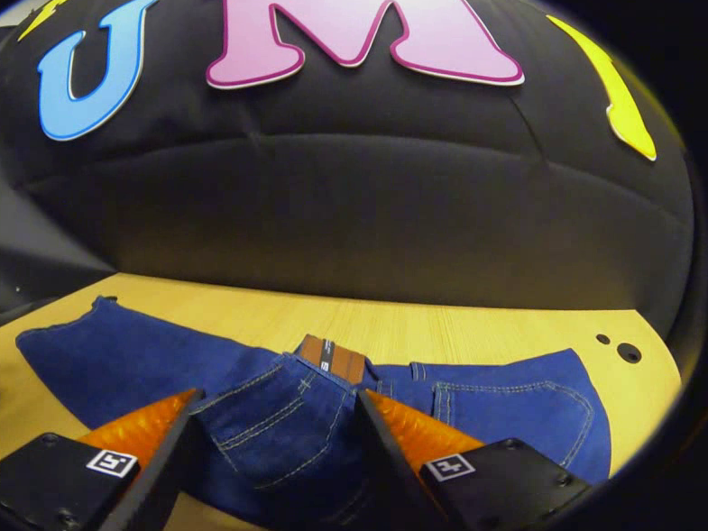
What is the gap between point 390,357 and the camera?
1.030 feet

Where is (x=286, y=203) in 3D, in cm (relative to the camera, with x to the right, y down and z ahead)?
(-8.2, -9.0, 34.9)

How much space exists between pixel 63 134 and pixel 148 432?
0.574 m

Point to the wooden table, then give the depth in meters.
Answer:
(473, 324), 0.375 meters

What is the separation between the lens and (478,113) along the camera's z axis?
0.850 ft

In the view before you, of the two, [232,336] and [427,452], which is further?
[232,336]

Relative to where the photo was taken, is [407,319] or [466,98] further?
[407,319]

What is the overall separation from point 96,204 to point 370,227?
1.611ft

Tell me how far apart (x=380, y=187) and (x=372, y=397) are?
0.256 meters

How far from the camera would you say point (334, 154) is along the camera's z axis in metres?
0.308

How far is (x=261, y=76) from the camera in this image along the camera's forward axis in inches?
9.98

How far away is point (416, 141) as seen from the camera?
11.37 inches

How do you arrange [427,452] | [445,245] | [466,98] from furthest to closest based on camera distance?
[445,245] → [466,98] → [427,452]

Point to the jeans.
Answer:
(275, 415)

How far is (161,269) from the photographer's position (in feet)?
1.463

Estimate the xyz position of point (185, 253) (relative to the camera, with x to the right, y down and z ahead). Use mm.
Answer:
(-277, -25, 419)

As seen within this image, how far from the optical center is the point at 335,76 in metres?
0.255

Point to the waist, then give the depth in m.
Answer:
[332,358], 0.243 m

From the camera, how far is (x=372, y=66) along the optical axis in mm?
245

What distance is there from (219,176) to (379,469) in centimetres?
38.2
